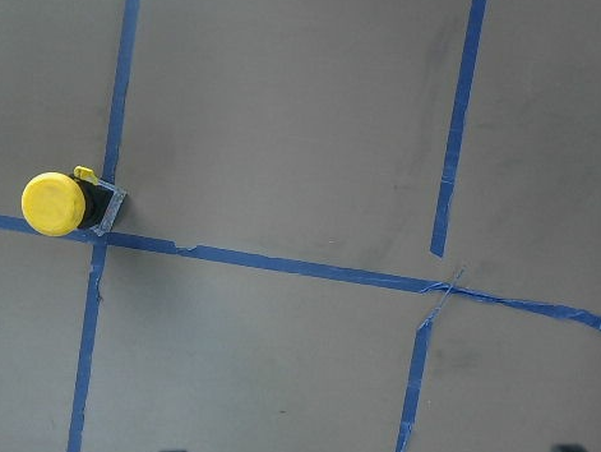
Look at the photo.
distance camera to the spot at (556, 347) - 41.8 centimeters
the spot at (248, 18) camera distance - 42.4 centimeters
camera-to-spot at (489, 21) distance - 41.3 centimeters
lens-to-spot at (281, 355) distance - 43.2 centimeters
estimated 3D distance, the spot at (78, 233) to the spot at (165, 127) - 10.0 centimeters
the spot at (78, 233) depth value - 43.9 centimeters
